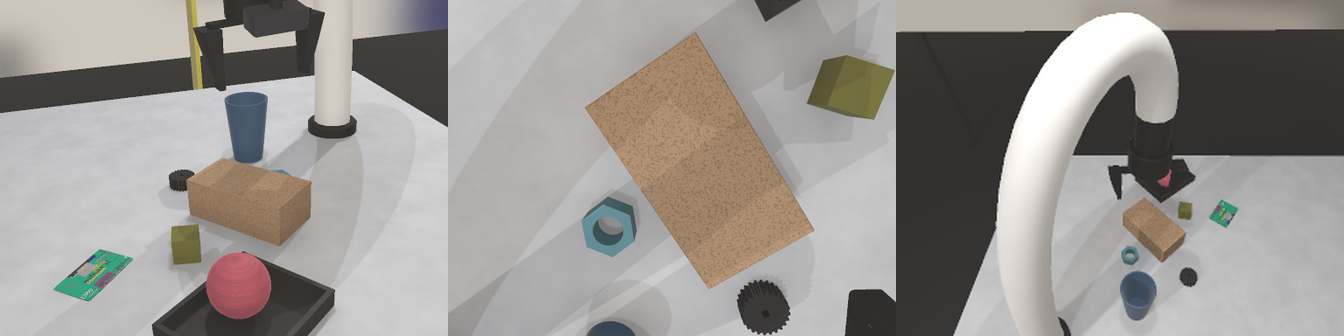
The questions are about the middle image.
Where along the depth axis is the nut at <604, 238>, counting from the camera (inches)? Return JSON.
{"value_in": 11}

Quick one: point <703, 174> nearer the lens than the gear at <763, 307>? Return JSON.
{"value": true}

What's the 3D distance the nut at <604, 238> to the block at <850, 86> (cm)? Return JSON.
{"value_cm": 21}

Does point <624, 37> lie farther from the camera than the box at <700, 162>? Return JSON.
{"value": true}

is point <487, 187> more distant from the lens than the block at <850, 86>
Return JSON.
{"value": true}

